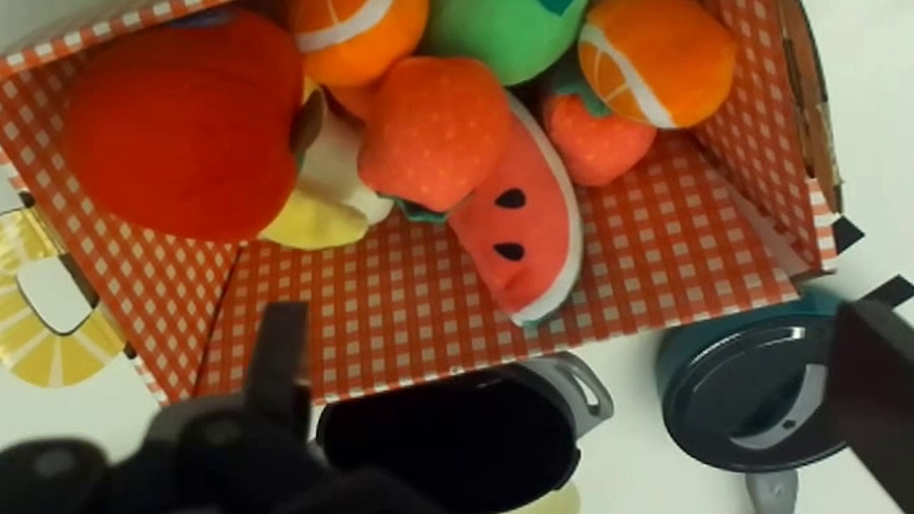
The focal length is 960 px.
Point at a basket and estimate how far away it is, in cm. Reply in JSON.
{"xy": [708, 224], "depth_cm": 38.7}
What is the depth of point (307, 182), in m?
0.388
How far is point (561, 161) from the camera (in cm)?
39.6
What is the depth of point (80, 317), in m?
0.373
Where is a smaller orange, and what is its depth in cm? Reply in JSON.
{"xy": [353, 8], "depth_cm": 32.4}
